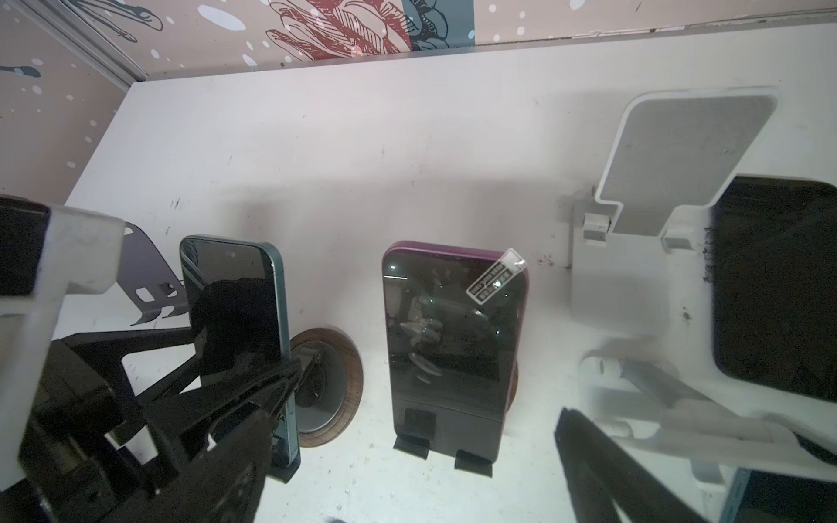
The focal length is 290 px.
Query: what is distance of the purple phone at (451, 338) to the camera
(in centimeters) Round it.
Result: 16 cm
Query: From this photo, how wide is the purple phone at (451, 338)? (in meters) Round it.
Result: 0.07 m
